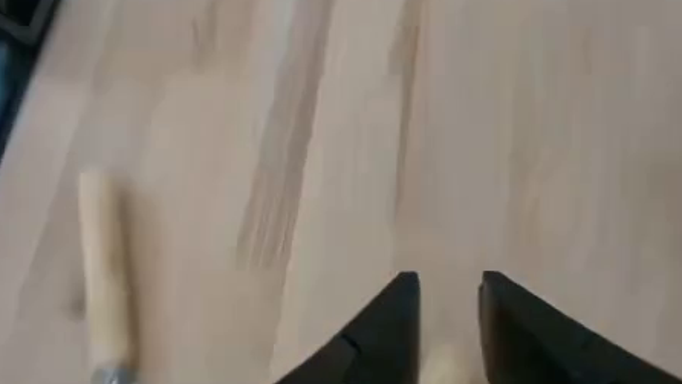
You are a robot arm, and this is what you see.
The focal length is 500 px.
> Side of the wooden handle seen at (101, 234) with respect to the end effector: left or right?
I'm going with left.
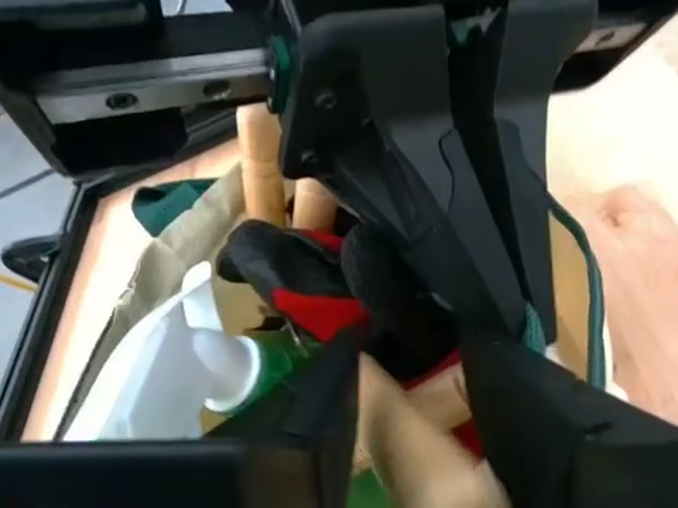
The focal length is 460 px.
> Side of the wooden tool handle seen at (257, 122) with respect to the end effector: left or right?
I'm going with left.
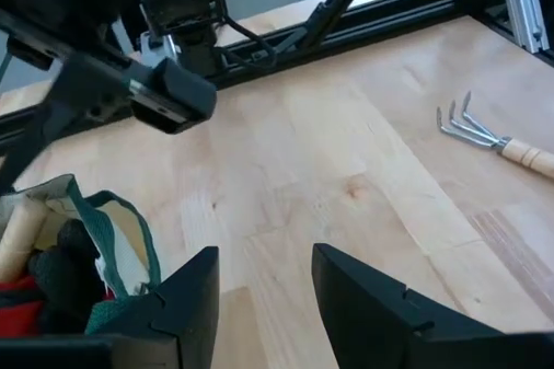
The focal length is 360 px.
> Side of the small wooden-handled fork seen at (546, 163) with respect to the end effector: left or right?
I'm going with right.
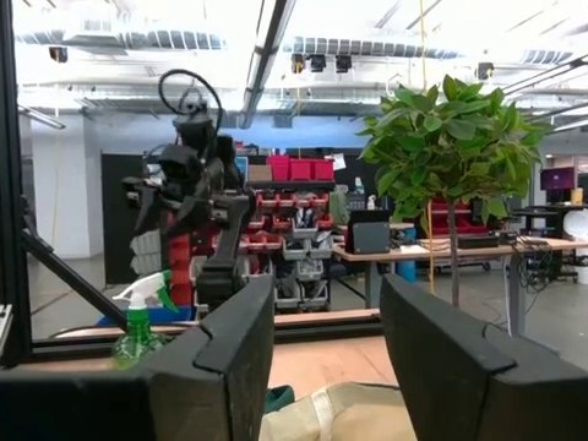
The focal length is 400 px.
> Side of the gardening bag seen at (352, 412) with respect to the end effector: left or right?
I'm going with right.
